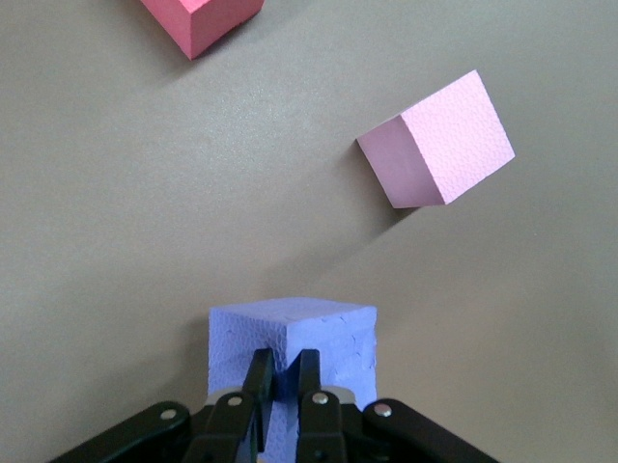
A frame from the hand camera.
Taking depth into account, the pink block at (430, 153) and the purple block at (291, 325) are 12.6 cm apart.
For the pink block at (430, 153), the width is 5.7 cm.
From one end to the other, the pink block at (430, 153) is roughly 8.2 cm.
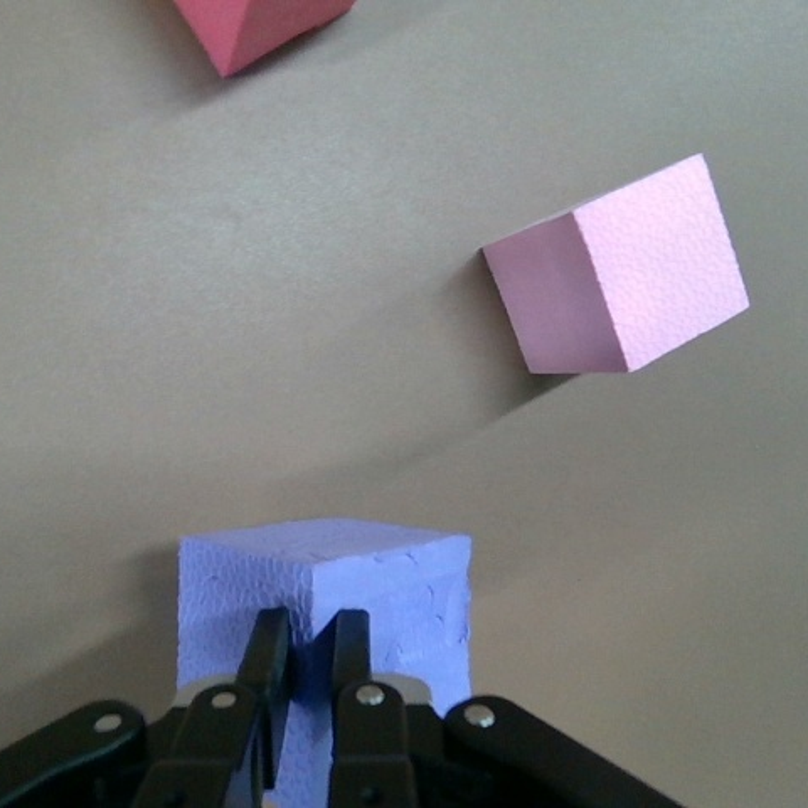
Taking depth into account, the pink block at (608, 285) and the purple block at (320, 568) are 13.7 cm apart.
